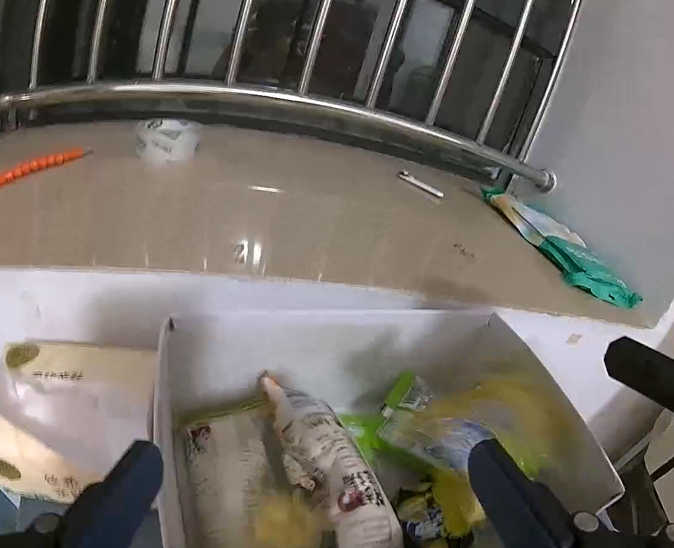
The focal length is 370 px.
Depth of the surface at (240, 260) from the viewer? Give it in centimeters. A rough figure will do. 29 cm
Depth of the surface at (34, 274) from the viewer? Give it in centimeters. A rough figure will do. 21 cm
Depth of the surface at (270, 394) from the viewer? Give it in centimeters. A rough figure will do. 25 cm
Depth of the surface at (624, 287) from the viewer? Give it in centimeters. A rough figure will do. 52 cm
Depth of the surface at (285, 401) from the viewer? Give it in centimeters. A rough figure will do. 24 cm
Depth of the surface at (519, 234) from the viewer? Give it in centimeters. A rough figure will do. 61 cm
